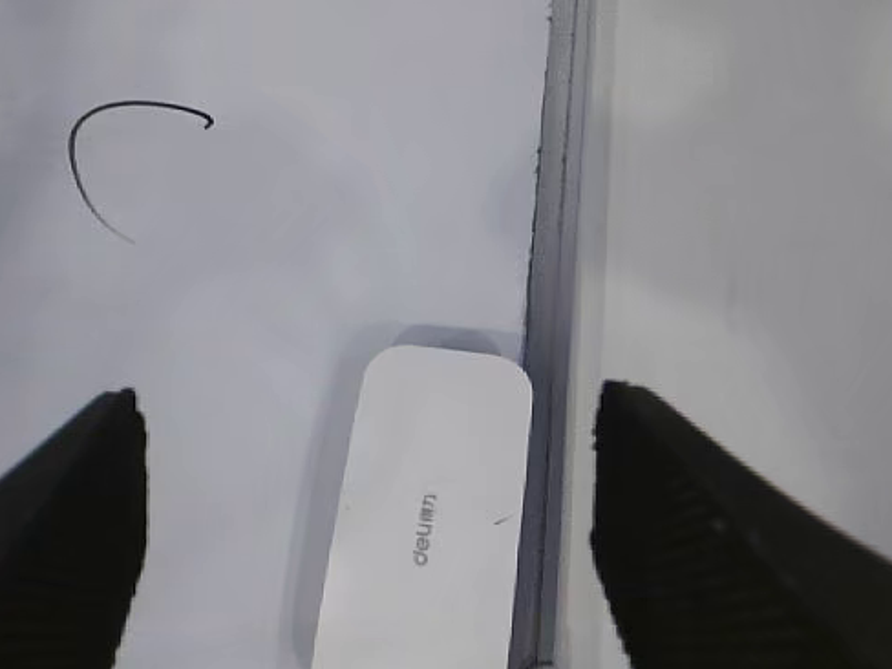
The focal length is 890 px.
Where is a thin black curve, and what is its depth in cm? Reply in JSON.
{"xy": [132, 103], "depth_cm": 42.6}
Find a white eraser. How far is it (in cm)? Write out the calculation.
Pixel: (419, 584)
Opposite edges: (334, 534), (516, 553)
Span in pixels = √((516 − 334)² + (553 − 534)²) = 183 px
Actual span ≈ 6.0 cm
Distance from the camera = focal length × actual span / span in pixels = 890 × 6.0 / 183 = 29.2 cm
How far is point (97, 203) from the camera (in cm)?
40.6
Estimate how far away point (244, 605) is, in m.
0.328
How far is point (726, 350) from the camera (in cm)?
34.4
